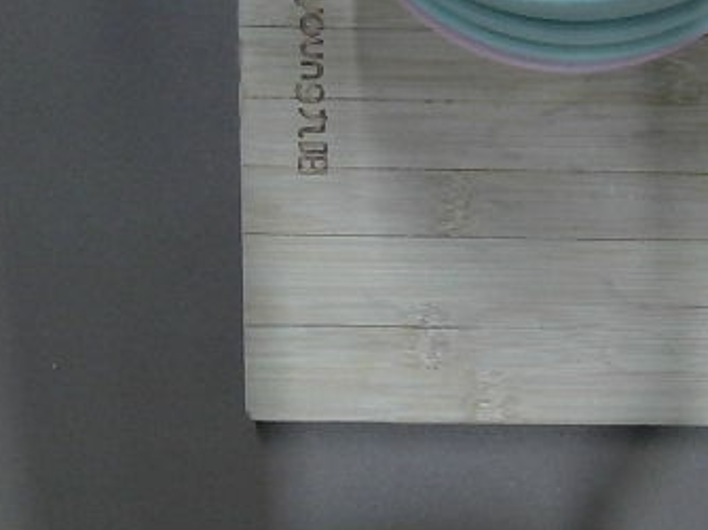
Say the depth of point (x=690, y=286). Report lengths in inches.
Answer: About 12.5 inches.
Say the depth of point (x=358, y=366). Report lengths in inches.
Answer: About 13.1 inches.
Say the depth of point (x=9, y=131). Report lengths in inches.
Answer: About 13.8 inches.
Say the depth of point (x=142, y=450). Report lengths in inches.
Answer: About 14.0 inches.
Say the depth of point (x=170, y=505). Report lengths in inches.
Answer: About 14.0 inches.
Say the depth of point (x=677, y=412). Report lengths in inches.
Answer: About 12.7 inches.
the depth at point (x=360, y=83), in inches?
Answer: About 12.8 inches.
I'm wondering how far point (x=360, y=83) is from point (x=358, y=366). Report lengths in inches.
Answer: About 3.7 inches.
